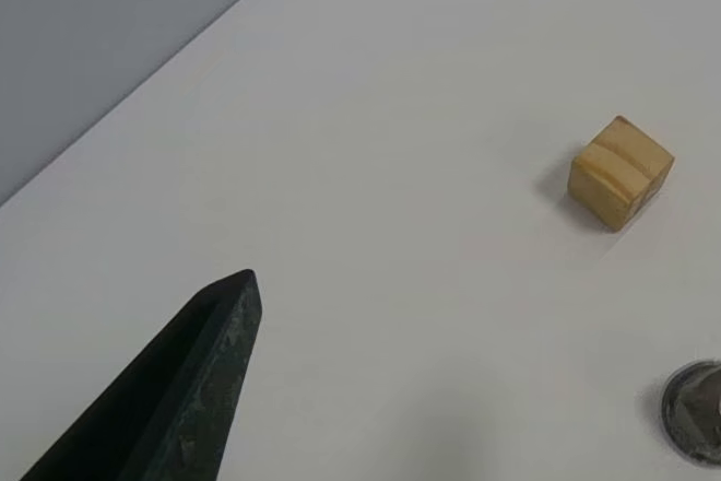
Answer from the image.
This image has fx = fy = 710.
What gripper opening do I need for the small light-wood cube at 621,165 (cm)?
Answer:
I'd say 2.7cm.
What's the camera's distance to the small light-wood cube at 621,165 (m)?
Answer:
The small light-wood cube at 621,165 sits about 0.237m away.
